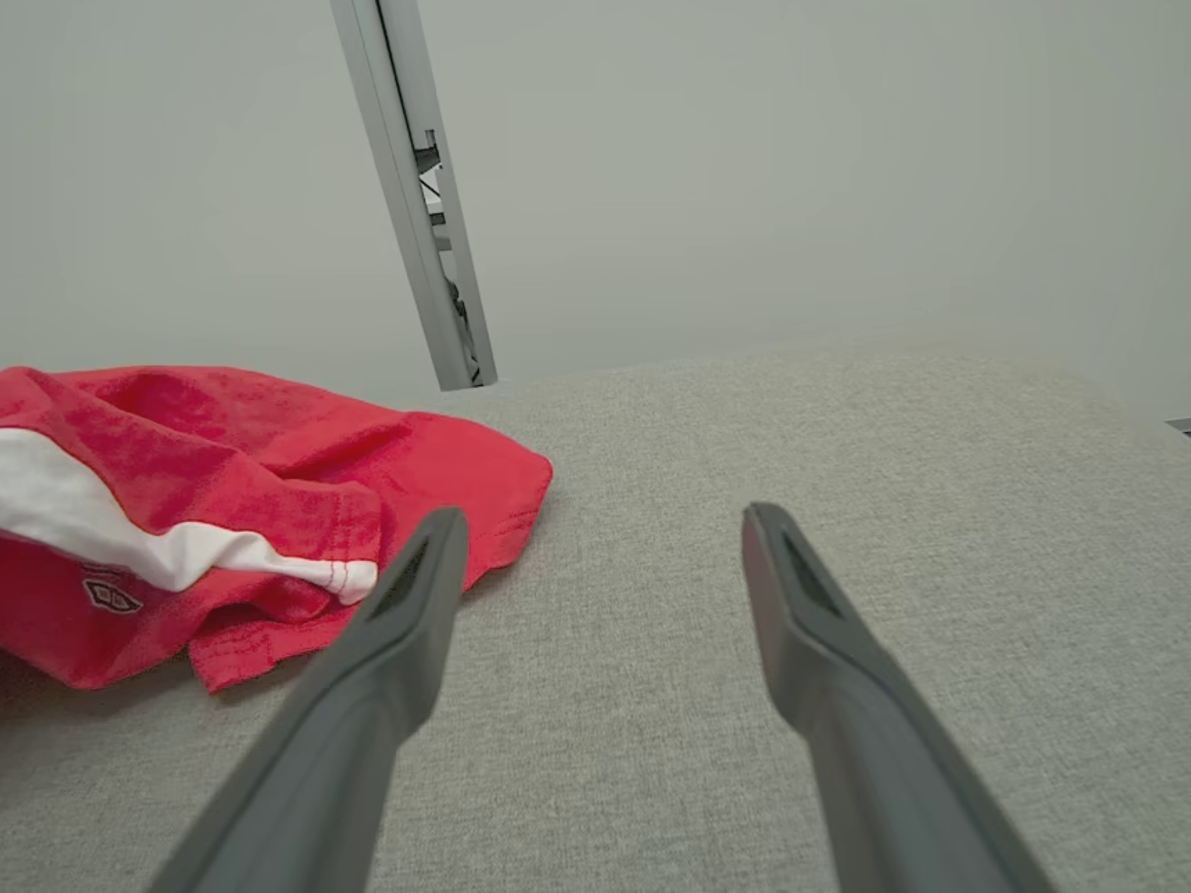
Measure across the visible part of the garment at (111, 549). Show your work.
True size ≈ 10.5 cm
Endpoints: (39, 373), (158, 661)
Apparent size = √((158 − 39)² + (661 − 373)²) = 312 px
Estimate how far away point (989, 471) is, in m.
0.30
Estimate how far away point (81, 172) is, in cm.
60.8
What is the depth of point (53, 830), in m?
0.20
